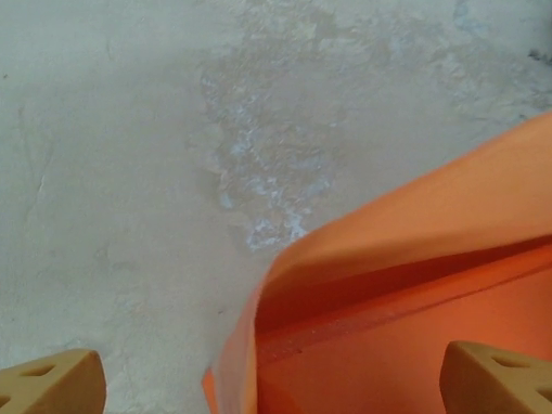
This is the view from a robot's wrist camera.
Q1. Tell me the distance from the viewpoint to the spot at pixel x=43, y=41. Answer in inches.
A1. ~11.7 inches.

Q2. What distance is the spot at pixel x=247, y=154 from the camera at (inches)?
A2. ~11.6 inches.

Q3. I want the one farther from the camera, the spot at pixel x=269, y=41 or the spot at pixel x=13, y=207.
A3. The spot at pixel x=269, y=41.

